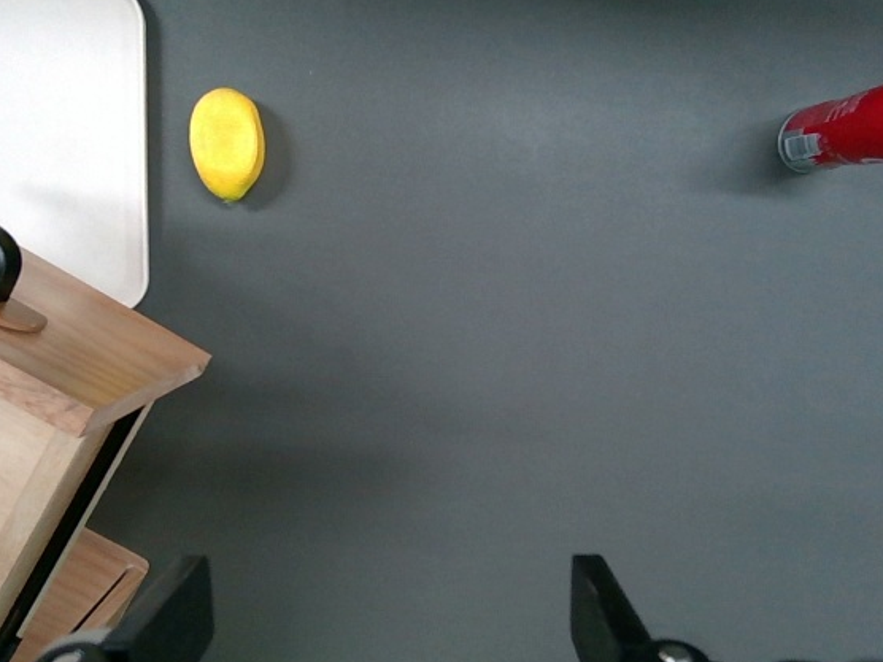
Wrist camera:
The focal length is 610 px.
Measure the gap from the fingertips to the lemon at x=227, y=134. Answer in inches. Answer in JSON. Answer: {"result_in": 16.4}
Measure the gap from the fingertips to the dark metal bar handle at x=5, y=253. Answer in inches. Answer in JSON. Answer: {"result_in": 9.2}
